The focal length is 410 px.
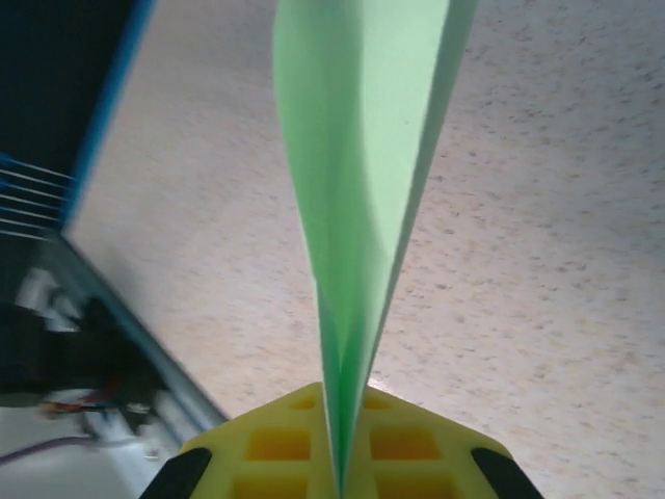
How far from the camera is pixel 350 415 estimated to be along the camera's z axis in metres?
0.072

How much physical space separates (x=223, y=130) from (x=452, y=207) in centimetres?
27.0

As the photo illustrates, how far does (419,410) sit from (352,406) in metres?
0.012

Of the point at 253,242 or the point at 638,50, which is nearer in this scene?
the point at 638,50

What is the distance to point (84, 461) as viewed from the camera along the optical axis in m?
0.464

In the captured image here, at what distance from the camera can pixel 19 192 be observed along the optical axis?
24.14 inches

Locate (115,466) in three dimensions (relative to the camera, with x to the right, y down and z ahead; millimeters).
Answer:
(-239, 233, 441)

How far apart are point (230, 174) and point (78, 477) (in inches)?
15.05

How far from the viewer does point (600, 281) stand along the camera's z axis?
217 mm

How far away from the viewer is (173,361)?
41.7 centimetres

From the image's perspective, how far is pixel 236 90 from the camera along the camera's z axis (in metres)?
0.428

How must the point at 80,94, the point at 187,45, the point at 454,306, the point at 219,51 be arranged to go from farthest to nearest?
the point at 80,94, the point at 187,45, the point at 219,51, the point at 454,306

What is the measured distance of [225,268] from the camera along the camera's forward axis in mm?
392

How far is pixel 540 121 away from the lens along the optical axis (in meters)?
0.247

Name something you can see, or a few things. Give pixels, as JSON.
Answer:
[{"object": "paper plane", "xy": [358, 156]}]

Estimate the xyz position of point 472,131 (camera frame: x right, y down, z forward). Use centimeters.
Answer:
(9.3, -8.2, 27.2)

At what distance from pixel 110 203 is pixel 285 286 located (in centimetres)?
34.6

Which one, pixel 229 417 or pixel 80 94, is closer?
pixel 229 417
